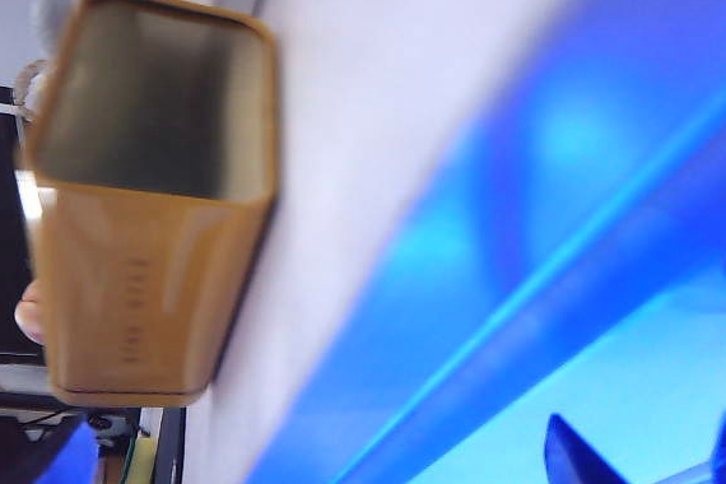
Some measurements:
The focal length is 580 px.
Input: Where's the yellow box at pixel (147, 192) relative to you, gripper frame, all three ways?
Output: Roughly 0.046 m to the left, 0.009 m up and 0.057 m forward.
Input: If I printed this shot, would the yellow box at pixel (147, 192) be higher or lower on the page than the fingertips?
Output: The yellow box at pixel (147, 192) is higher in the shot.
